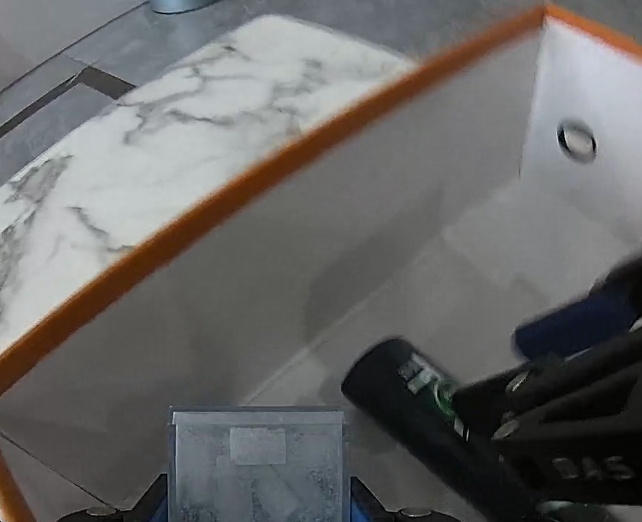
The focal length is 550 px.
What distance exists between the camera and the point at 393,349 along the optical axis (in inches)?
8.37

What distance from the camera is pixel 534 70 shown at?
25.7cm

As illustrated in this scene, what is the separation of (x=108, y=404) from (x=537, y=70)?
250 mm

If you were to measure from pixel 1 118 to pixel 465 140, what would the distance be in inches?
53.64

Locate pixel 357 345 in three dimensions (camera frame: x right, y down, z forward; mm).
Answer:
(17, 38, 251)

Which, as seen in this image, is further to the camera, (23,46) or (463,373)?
(23,46)

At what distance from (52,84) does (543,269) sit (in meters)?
1.398

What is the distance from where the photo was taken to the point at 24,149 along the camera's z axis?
3.698ft

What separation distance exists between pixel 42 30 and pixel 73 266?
138.6 centimetres

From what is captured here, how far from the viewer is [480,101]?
246 mm

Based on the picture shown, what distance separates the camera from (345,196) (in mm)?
212

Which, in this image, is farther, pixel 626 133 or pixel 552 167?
pixel 552 167

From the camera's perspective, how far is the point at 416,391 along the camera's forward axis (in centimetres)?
20.2

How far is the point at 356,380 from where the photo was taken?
210 millimetres

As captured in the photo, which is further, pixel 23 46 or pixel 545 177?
pixel 23 46

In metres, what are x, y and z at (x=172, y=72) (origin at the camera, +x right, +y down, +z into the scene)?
(-0.119, -0.161, 0.433)

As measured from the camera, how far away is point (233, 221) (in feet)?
0.569
